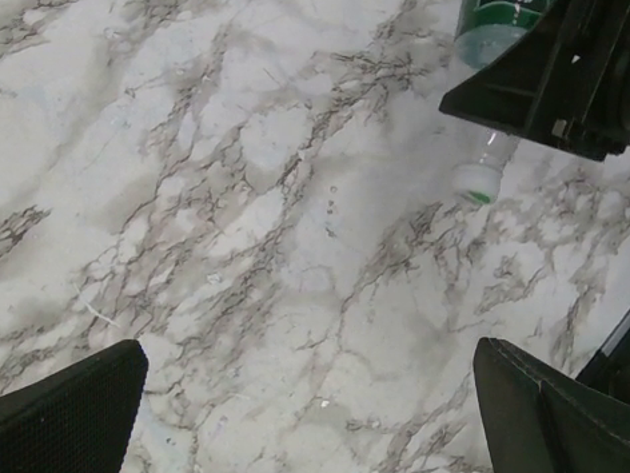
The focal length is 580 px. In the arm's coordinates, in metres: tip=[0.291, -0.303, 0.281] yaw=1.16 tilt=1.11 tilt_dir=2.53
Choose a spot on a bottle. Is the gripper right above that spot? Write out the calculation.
Bottle: at (486, 36)
Going straight down, the gripper lands at: (167, 376)
Error right in the image: about 0.170 m
Error up in the image: about 0.216 m
Image right, in the arm's axes = (cos(yaw), sin(yaw)) = (cos(1.16), sin(1.16)) = (0.399, 0.917)
Image up, in the arm's axes = (-sin(yaw), cos(yaw)) = (-0.917, 0.399)
Move = error right * image right + error up * image up = 0.170 * (0.399, 0.917) + 0.216 * (-0.917, 0.399) = (-0.130, 0.242) m
New position = tip + move = (0.291, -0.303) + (-0.130, 0.242) = (0.161, -0.061) m
Distance to move = sqrt((-0.130)^2 + 0.242^2) = 0.275 m
Lined up (within 0.02 m)? 0.275 >= 0.02, so no
